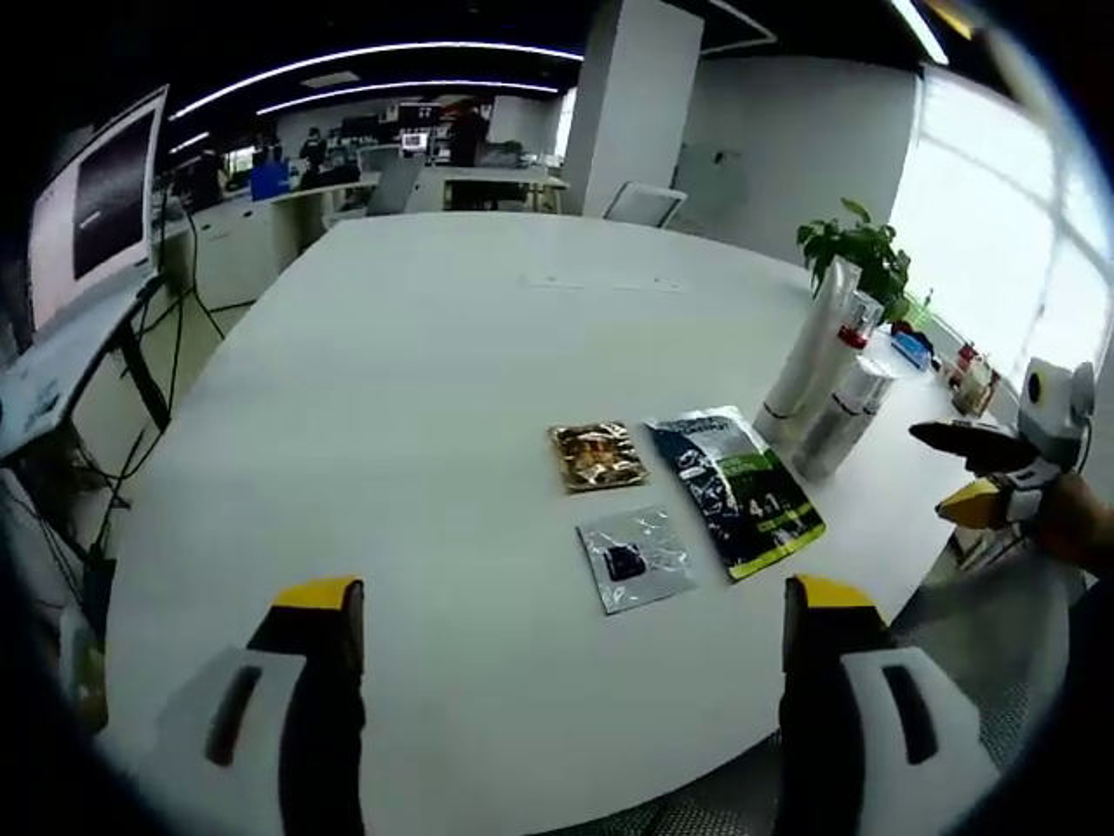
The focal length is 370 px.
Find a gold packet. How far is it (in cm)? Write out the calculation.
Pixel: (597, 453)
Endpoints: (560, 460), (635, 450)
Span in pixels = sqrt((635 - 560)^2 + (460 - 450)^2) = 76 px
Physical span: about 6.1 cm
Distance = focal length * physical span / span in pixels = 370 * 6.1 / 76 = 29.7 cm
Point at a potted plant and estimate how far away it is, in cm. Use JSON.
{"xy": [818, 234], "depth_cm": 76.0}
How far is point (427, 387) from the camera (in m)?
0.31
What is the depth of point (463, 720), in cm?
12.8
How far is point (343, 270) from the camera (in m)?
0.50
